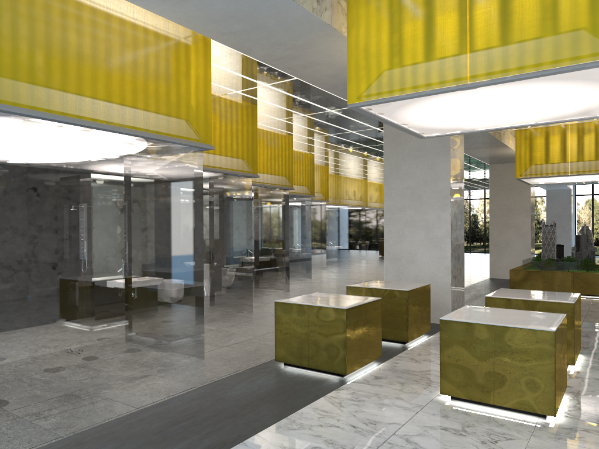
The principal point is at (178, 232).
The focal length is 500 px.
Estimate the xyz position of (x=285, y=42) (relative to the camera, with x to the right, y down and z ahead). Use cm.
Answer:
(172, -302, 795)

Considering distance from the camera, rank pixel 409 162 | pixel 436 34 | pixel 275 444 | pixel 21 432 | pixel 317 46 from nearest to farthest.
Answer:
pixel 275 444 → pixel 21 432 → pixel 436 34 → pixel 317 46 → pixel 409 162

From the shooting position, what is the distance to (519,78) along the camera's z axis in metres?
5.78

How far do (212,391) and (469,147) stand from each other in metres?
16.0

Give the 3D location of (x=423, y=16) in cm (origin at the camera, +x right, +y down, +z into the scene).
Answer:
(318, -279, 645)

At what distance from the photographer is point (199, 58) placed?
29.2 ft

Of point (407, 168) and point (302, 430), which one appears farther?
point (407, 168)

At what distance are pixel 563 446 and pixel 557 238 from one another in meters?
43.1

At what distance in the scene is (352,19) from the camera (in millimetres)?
7073

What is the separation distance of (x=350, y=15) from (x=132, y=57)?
10.6 ft

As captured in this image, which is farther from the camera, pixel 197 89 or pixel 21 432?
pixel 197 89

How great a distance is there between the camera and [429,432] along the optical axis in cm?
586

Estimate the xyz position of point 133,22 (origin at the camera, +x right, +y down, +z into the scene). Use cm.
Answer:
(-68, -324, 771)

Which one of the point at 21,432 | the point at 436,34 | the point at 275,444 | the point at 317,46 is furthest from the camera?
the point at 317,46

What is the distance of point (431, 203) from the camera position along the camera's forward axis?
12.6 meters

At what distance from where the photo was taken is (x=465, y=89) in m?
6.23

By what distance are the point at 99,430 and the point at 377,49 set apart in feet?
20.3

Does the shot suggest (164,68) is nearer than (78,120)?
No

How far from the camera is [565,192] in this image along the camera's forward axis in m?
39.4

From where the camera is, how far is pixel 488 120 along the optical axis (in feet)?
26.8

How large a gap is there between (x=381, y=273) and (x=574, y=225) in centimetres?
2653

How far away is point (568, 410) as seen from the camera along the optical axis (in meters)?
6.55

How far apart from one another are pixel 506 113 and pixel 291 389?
5344mm
